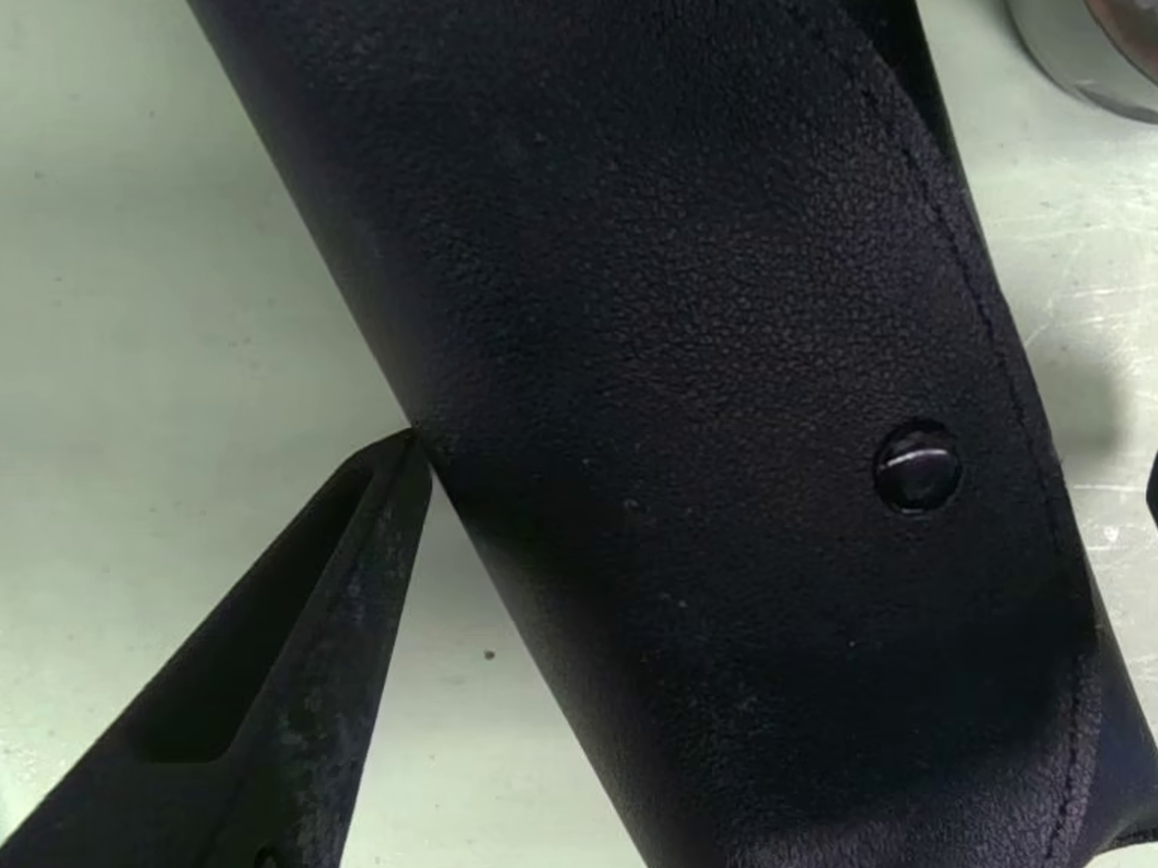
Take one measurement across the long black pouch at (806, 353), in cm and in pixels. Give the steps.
True size ~ 6.4 cm
Edge pixels: (468, 532), (989, 257)
Size in pixels = sqrt((989 - 468)**2 + (532 - 257)**2) = 589 px
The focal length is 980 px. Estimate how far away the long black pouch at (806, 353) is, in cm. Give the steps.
Depth = focal length * true size / size in pixels = 980 * 6.4 / 589 = 10.6 cm
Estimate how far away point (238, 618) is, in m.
0.087
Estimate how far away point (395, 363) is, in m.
0.102
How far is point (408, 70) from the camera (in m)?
0.086
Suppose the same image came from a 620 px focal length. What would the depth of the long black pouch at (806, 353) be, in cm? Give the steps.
Depth = focal length * true size / size in pixels = 620 * 6.4 / 589 = 6.7 cm
